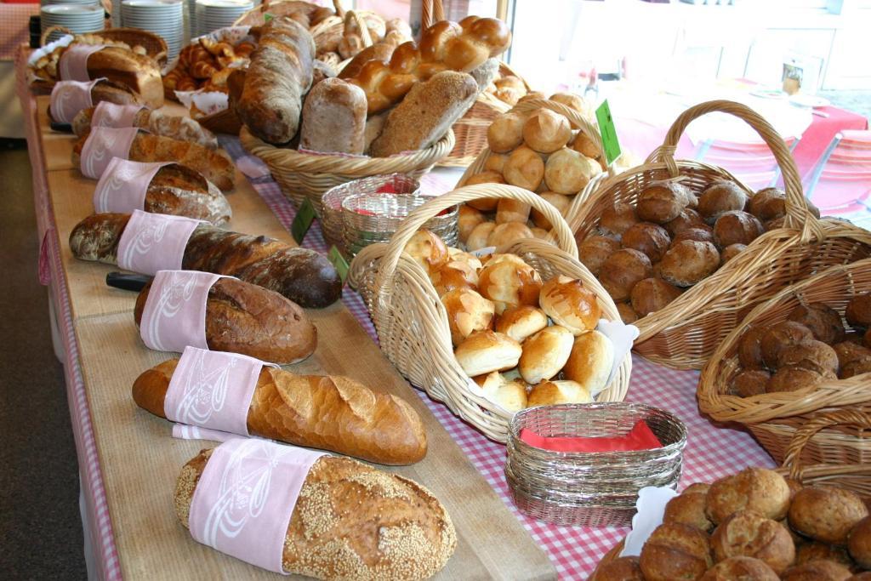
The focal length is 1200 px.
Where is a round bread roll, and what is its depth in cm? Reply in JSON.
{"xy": [748, 495], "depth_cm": 108.8}
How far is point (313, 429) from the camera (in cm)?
135.7
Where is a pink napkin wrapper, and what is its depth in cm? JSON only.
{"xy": [249, 499], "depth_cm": 119.6}
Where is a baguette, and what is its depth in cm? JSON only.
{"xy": [314, 413], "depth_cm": 136.6}
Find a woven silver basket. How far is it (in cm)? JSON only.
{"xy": [590, 471], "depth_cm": 123.8}
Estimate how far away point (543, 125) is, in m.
1.888
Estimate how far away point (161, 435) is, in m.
1.408
